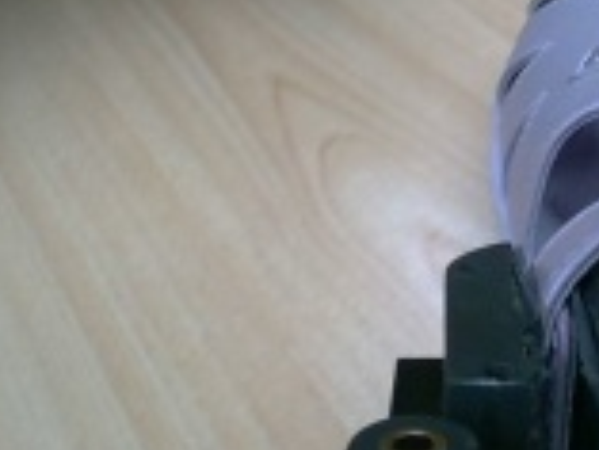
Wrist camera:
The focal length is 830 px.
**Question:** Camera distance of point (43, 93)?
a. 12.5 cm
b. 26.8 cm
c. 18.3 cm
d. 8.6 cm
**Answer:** b. 26.8 cm

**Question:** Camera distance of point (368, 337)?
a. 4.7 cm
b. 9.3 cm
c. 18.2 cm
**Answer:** c. 18.2 cm

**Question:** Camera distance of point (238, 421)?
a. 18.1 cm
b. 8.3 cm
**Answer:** a. 18.1 cm

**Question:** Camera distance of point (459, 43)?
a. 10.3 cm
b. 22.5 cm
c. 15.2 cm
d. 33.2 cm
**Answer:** b. 22.5 cm

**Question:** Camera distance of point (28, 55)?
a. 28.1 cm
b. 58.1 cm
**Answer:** a. 28.1 cm

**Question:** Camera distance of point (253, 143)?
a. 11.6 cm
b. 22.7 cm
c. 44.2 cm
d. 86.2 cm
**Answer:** b. 22.7 cm

